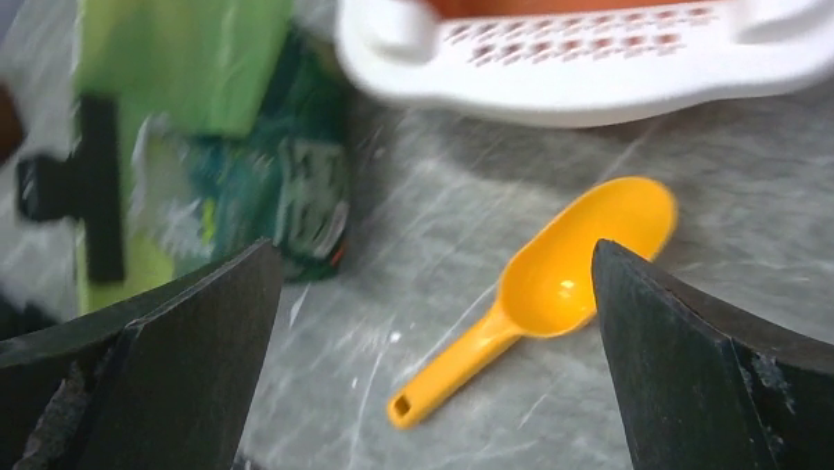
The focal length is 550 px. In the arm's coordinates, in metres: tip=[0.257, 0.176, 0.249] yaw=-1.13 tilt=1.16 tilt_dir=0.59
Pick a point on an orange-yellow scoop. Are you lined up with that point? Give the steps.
Orange-yellow scoop: pixel (546, 296)
Going straight down, the gripper lands at: (559, 295)
Error right in the image ≈ -0.008 m
Error up in the image ≈ -0.001 m
Image right, in the arm's axes = (cos(yaw), sin(yaw)) = (cos(-1.13), sin(-1.13)) = (0.427, -0.904)
Image up, in the arm's axes = (-sin(yaw), cos(yaw)) = (0.904, 0.427)
Move = error right * image right + error up * image up = -0.008 * (0.427, -0.904) + (-0.001) * (0.904, 0.427) = (-0.004, 0.007) m
Target = tip + move = (0.257, 0.176) + (-0.004, 0.007) = (0.253, 0.183) m
Distance to move = sqrt((-0.004)^2 + 0.007^2) = 0.008 m
Lined up (within 0.02 m)? 0.008 < 0.02, so yes
